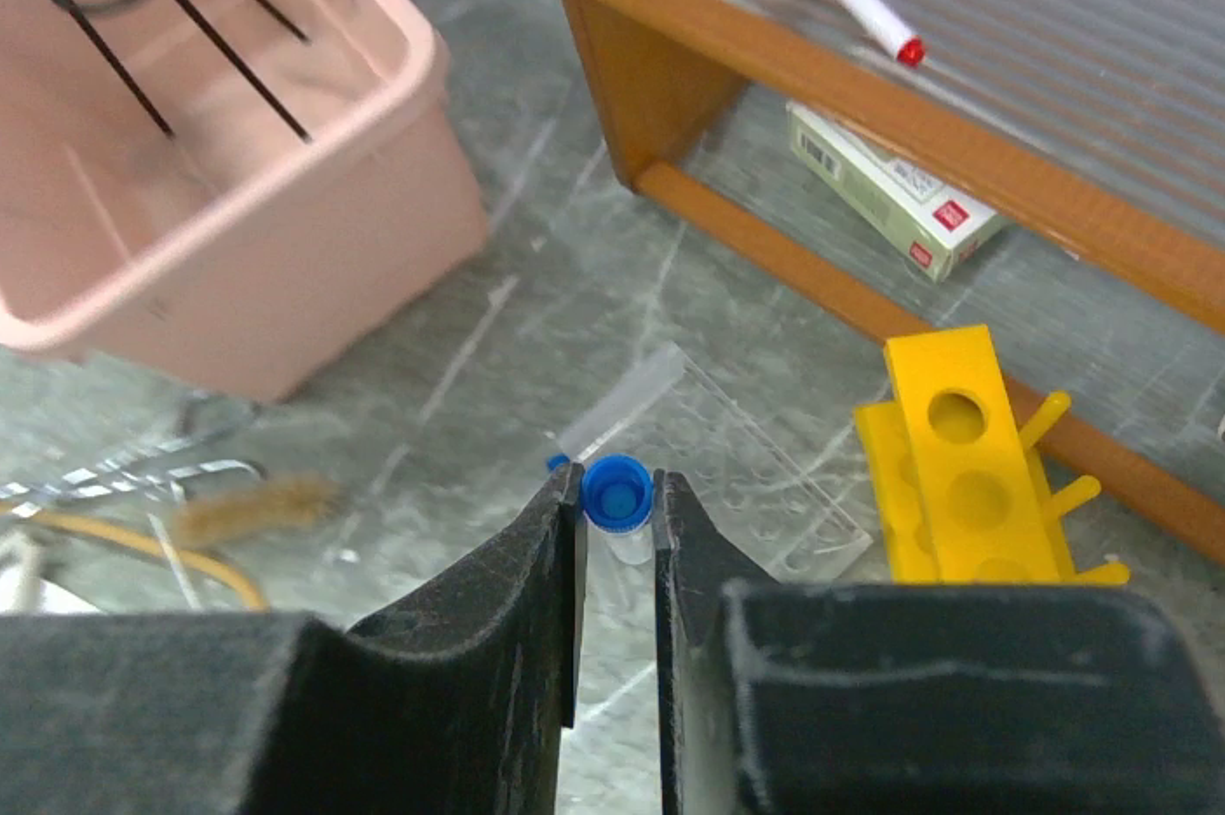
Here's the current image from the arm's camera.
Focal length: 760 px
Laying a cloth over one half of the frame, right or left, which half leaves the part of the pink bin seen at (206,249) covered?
Left.
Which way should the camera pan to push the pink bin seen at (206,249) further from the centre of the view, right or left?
Right.
